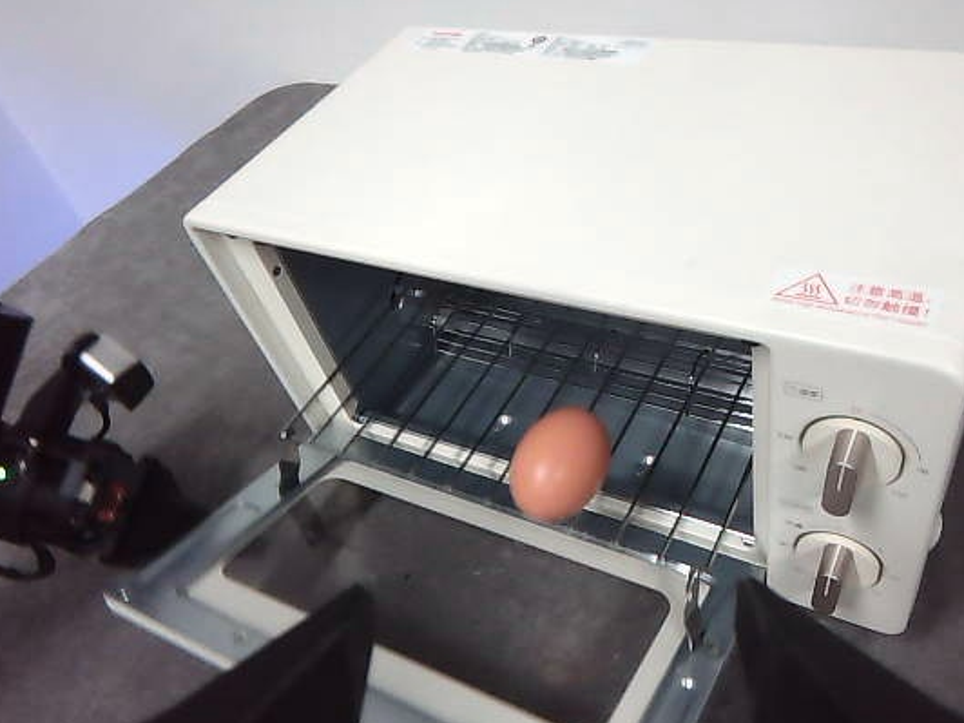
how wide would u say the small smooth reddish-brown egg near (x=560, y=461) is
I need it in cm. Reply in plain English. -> For the small smooth reddish-brown egg near (x=560, y=461), the width is 5.8 cm.
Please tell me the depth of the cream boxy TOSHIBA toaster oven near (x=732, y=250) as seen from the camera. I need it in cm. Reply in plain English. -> The range from the camera to the cream boxy TOSHIBA toaster oven near (x=732, y=250) is 31.0 cm.
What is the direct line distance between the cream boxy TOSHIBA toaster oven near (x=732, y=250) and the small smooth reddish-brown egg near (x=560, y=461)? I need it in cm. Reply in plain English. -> The distance from the cream boxy TOSHIBA toaster oven near (x=732, y=250) to the small smooth reddish-brown egg near (x=560, y=461) is 12.6 cm.
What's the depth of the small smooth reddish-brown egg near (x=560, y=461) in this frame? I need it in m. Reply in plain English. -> From the lens, the small smooth reddish-brown egg near (x=560, y=461) is about 0.378 m away.
